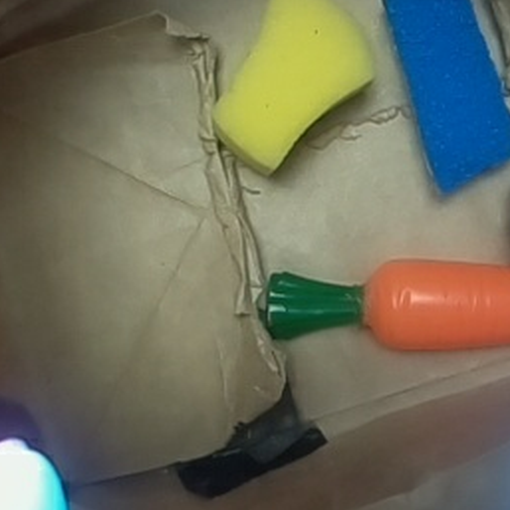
If a robot asked for the item further left, in the camera's view, chose wrongly, which did it take, the carrot or the yellow sponge near <294, 74>?
Answer: The carrot
If you subtract the horizontal image position of the blue sponge near <449, 74> from that of the yellow sponge near <294, 74>, measured from the left edge, is the result positive?
Answer: No
To crop the blue sponge near <449, 74> out of the photo while keeping the carrot, which edge should you trim from: bottom or top?
Answer: Top
